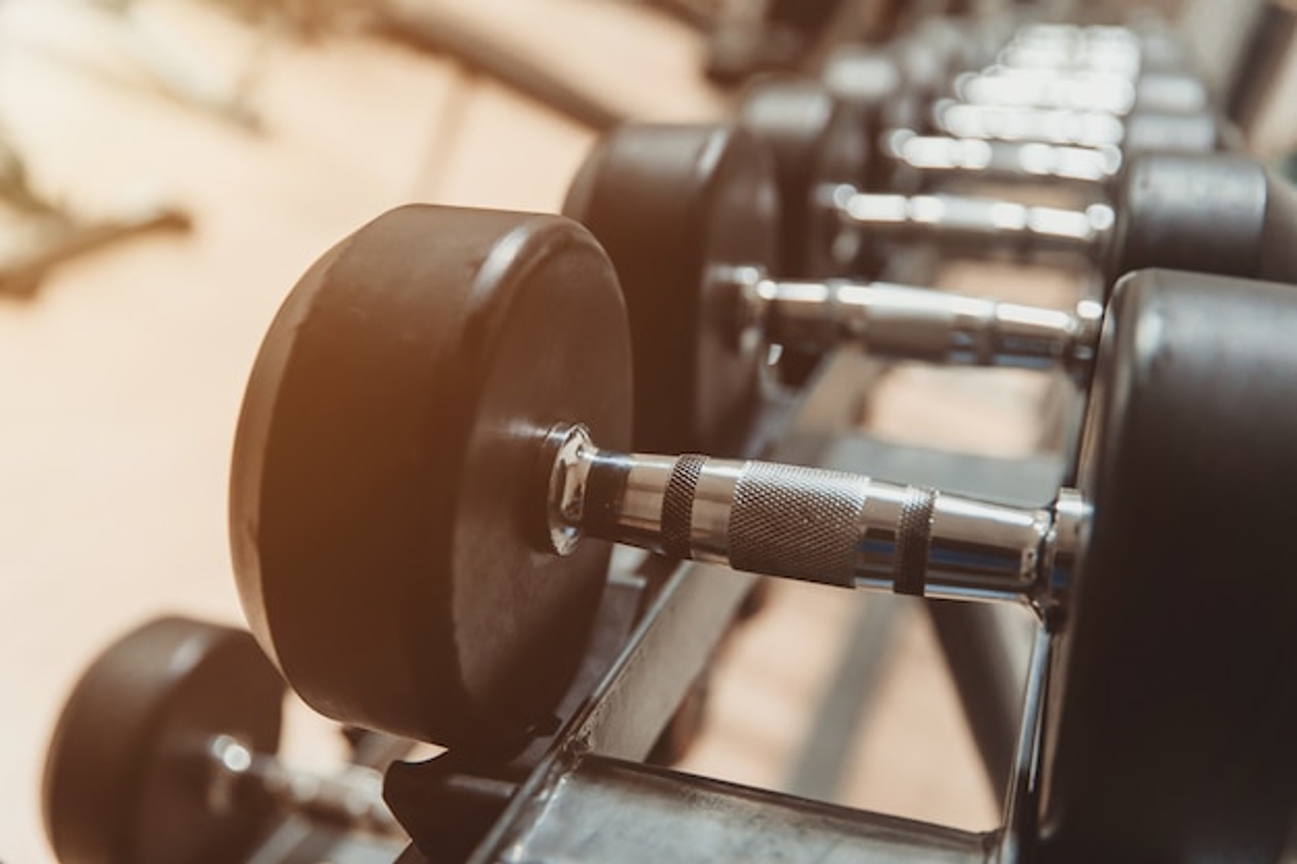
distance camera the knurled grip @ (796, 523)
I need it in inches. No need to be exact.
22 in
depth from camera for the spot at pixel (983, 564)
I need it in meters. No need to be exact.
0.55 m
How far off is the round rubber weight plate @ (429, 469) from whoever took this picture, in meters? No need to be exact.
0.50 m
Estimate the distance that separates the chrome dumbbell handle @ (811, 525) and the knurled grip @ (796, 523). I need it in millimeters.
5 mm
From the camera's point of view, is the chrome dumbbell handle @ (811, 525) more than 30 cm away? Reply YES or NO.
YES
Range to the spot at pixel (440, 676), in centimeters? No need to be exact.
53 cm
